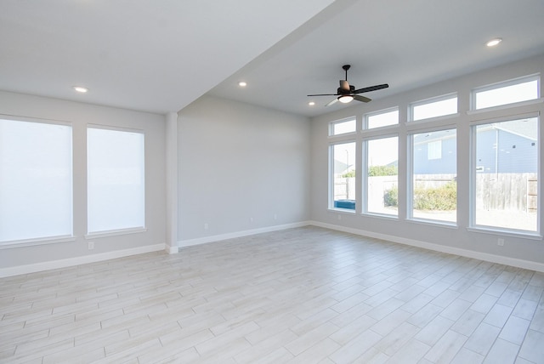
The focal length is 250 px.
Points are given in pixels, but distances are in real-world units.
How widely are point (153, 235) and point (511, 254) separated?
252 inches

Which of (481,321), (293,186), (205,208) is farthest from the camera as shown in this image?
(293,186)

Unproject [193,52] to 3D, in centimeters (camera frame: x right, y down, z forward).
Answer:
(-81, -134, 257)

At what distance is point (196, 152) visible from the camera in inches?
214

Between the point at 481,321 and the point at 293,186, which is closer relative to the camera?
the point at 481,321

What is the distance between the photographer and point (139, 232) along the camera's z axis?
480 cm

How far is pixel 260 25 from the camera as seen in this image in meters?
2.11

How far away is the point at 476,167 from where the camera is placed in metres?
4.60

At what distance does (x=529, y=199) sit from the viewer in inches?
160

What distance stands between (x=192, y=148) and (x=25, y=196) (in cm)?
277

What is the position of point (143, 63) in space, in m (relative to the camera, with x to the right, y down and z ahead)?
(-1.46, -1.34, 2.81)

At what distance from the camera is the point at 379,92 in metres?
5.38

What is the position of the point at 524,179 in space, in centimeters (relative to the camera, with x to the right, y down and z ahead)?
(419, -4, 410)

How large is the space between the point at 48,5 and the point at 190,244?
4.37 meters

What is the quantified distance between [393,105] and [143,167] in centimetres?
554

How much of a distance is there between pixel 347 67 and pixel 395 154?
8.67ft

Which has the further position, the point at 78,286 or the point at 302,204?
the point at 302,204

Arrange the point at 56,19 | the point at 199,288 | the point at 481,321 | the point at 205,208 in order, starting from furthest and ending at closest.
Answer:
the point at 205,208 → the point at 199,288 → the point at 481,321 → the point at 56,19

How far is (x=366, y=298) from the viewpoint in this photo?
297cm

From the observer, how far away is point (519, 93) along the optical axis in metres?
4.09

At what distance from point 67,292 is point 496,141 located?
23.0 feet

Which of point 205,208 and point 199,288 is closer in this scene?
point 199,288

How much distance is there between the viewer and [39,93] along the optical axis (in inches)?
149
